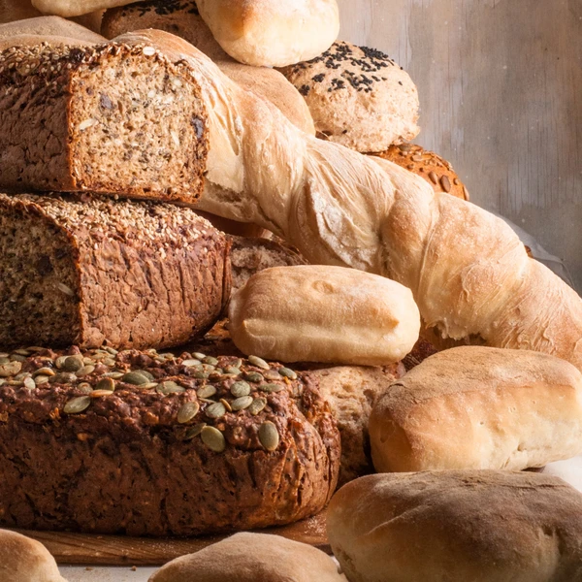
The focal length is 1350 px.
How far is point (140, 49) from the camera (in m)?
0.97
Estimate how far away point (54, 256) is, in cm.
91.9
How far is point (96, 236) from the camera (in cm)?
92.7
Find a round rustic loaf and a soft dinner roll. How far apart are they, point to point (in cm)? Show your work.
Round rustic loaf: pixel (324, 315), depth ≈ 94.3 cm
Soft dinner roll: pixel (252, 563), depth ≈ 65.7 cm
Difference in the image plane ≈ 12.2 cm
Depth difference = 94.3 - 65.7 = 28.6 cm
Total distance = sqrt(difference in the image plane^2 + depth difference^2) = sqrt(12.2^2 + 28.6^2) = 31.1 cm
